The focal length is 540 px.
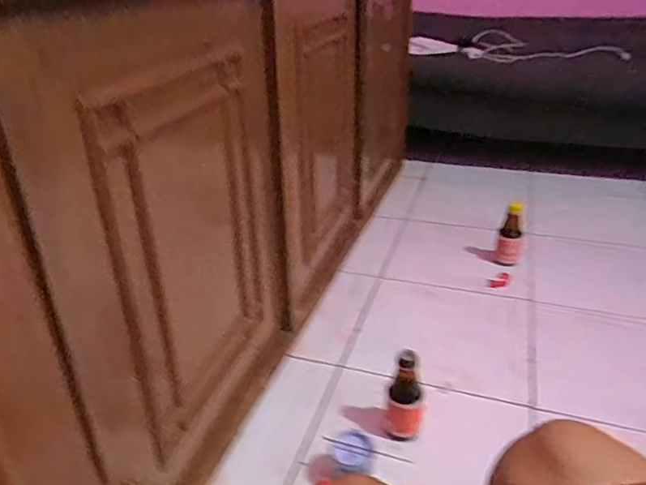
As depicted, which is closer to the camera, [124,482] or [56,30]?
[56,30]

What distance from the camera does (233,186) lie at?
0.729 metres

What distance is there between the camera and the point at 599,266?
1238 mm

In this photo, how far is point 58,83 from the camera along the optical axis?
1.292 ft

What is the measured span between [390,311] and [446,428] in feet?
0.979

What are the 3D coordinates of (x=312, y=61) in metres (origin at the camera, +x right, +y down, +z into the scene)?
(-0.023, -0.382, 1.132)

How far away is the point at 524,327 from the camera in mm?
1007

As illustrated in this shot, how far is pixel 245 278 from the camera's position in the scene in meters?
0.802

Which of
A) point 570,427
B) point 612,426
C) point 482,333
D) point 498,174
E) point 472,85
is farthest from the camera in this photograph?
point 498,174

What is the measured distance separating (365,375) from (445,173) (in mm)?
1049

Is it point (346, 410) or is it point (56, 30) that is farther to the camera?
point (346, 410)

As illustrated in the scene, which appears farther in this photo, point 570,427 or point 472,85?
point 472,85

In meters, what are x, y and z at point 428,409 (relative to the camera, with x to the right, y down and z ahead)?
(0.151, 0.240, 0.780)

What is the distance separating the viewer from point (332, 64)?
3.757ft

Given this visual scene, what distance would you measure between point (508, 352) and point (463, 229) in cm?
49.9

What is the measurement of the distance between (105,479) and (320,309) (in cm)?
57.9

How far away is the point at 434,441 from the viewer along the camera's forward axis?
770 mm

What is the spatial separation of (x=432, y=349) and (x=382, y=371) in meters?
0.095

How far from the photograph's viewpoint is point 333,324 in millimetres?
1018

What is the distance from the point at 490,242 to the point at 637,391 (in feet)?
1.743

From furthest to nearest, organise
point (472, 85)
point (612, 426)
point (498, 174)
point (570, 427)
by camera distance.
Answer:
point (498, 174)
point (472, 85)
point (612, 426)
point (570, 427)

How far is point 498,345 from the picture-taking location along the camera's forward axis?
96.1cm

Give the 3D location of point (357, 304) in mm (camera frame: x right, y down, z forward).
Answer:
(69, 124, 1077)
